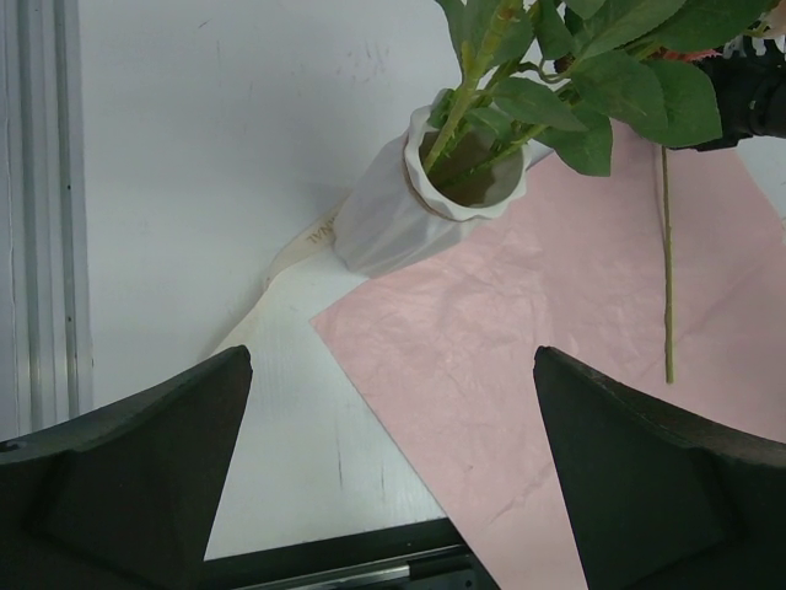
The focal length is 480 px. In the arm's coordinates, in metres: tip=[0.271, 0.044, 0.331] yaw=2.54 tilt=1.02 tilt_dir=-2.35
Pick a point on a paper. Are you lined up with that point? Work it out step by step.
Paper: at (435, 341)
Going straight down, the gripper lands at: (300, 355)
Error right in the picture ~ 0.134 m
Error up in the picture ~ 0.014 m
Picture right, in the arm's axes = (cos(yaw), sin(yaw)) = (cos(2.54), sin(2.54)) = (-0.824, 0.566)
Picture up, in the arm's axes = (-sin(yaw), cos(yaw)) = (-0.566, -0.824)
Move = error right * picture right + error up * picture up = 0.134 * (-0.824, 0.566) + 0.014 * (-0.566, -0.824) = (-0.118, 0.064) m
Goal = tip + move = (0.271, 0.044) + (-0.118, 0.064) = (0.153, 0.108) m
Length of the move = sqrt((-0.118)**2 + 0.064**2) = 0.134 m
Lined up (within 0.02 m)? 0.134 >= 0.02, so no
